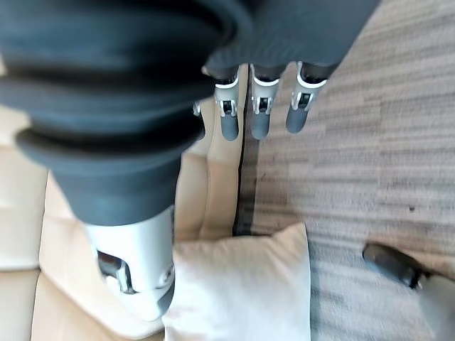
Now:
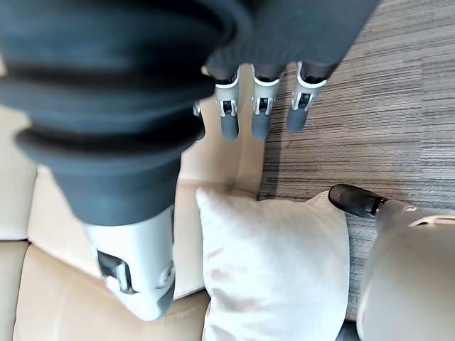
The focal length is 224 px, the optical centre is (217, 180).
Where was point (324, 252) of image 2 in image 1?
[279, 292]
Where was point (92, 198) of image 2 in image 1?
on the gripper
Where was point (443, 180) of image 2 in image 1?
[398, 221]
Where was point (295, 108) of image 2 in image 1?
on the gripper
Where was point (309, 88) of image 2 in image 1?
on the gripper
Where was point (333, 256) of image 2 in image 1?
[289, 294]
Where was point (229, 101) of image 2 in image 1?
on the gripper
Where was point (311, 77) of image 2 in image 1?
on the gripper
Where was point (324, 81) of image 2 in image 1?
on the gripper
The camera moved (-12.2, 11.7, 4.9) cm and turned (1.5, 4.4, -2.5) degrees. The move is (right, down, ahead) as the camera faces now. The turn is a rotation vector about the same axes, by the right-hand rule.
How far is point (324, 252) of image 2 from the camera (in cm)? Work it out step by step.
In image 1: (279, 292)
Lens distortion: small
Corrected for the turn = (279, 292) rotated by (-1.5, -4.4, 2.5) degrees = (257, 300)
Disparity in x = 257 − 324 = -67 px
Pixels from centre = 257 − 217 = 40 px
Depth = (focal length × move right − pixels from centre × move ahead) ÷ disparity = (224 × (-12.2) − 40 × 4.9) ÷ (-67) = (-2732.8 − 196) ÷ (-67) = -2928.8 ÷ (-67) = 43.7 cm
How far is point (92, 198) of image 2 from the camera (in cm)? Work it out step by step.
In image 1: it moves with the camera, so can't triangulate
Depth by eye ≈ 6.2 cm
